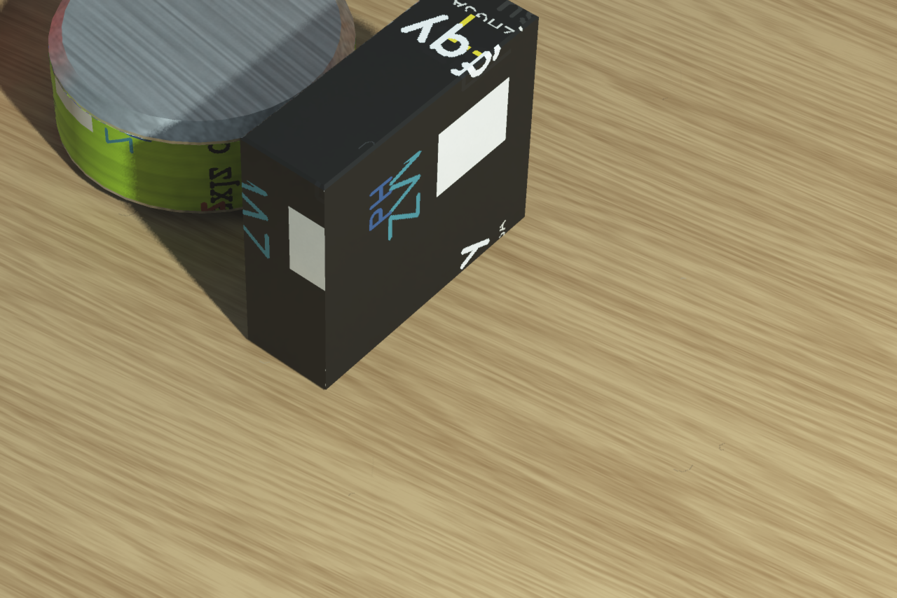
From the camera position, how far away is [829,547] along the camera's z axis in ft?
2.16

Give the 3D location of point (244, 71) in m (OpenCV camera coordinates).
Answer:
(-0.055, -0.062, 0.720)

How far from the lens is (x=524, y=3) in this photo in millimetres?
795

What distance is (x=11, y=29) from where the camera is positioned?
781 mm

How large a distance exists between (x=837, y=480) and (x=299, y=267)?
147 millimetres

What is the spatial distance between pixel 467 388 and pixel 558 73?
125 millimetres

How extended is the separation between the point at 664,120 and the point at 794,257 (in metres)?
0.06

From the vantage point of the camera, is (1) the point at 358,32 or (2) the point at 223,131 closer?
(2) the point at 223,131

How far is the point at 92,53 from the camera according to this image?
2.371ft

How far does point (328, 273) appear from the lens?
0.66 meters

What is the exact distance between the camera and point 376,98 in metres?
0.66

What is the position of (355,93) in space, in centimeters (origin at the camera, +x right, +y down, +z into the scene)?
(-2.3, -5.1, 65.7)

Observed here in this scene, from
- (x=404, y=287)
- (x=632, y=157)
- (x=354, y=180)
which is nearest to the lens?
(x=354, y=180)

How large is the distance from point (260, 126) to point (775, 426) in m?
0.15

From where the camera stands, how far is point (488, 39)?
67.2 cm

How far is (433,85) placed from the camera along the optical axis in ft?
2.16

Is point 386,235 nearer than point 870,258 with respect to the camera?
Yes

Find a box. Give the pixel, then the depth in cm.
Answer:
[386, 180], 65.7 cm
